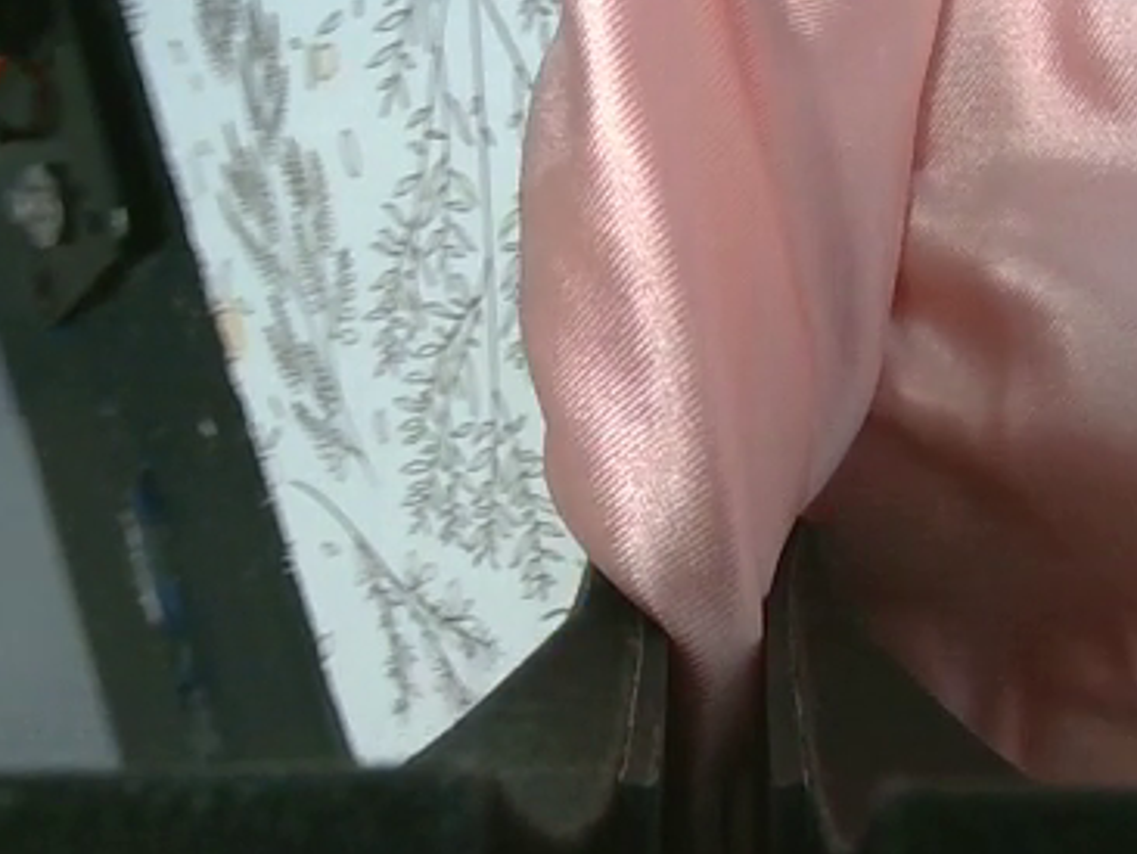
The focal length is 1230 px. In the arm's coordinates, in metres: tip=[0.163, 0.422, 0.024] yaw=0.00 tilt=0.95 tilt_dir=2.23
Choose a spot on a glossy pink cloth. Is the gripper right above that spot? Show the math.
Glossy pink cloth: pixel (1129, 156)
Spot straight below the gripper: (780, 535)
Offset right in the image ≈ 0.046 m
Offset up in the image ≈ 0.047 m
Image right, in the arm's axes = (cos(yaw), sin(yaw)) = (cos(0.00), sin(0.00)) = (1.000, 0.000)
Image up, in the arm's axes = (-sin(yaw), cos(yaw)) = (0.000, 1.000)
Move = offset right * image right + offset up * image up = 0.046 * (1.000, 0.000) + 0.047 * (0.000, 1.000) = (0.046, 0.047) m
Target = tip + move = (0.163, 0.422) + (0.046, 0.047) = (0.209, 0.469) m
Distance to move = sqrt(0.046^2 + 0.047^2) = 0.066 m
Lined up (within 0.02 m)? 0.066 >= 0.02, so no
